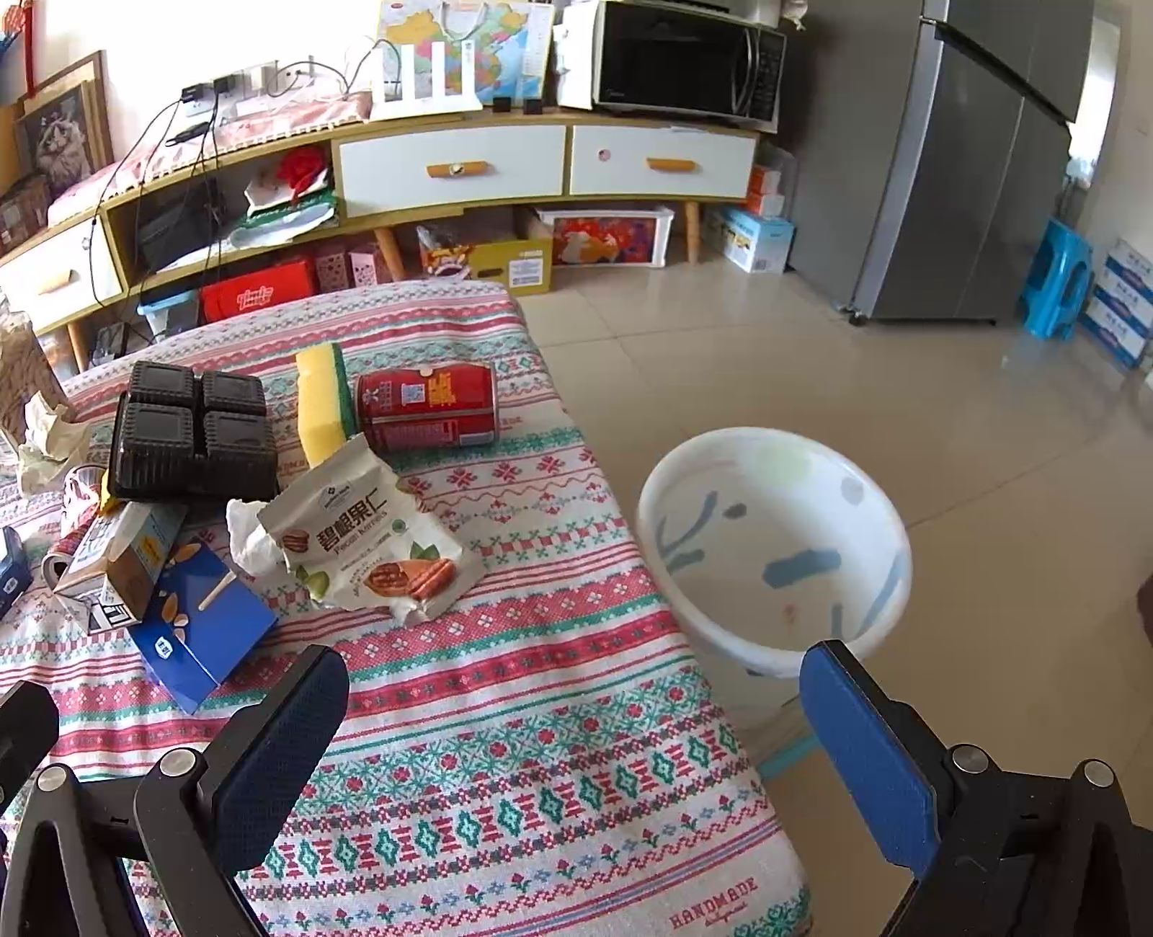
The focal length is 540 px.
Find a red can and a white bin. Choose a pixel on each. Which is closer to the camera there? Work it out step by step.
Red can: at (426, 406), depth ≈ 30.2 cm
White bin: at (775, 555), depth ≈ 45.7 cm
Depths: 30.2 < 45.7
Closer to the camera: red can
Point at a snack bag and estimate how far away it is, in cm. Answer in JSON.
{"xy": [363, 538], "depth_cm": 27.6}
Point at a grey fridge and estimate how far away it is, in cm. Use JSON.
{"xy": [966, 158], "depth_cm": 87.1}
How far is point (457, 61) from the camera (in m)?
0.871
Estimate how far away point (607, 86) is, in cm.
88.1
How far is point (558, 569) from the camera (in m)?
0.286
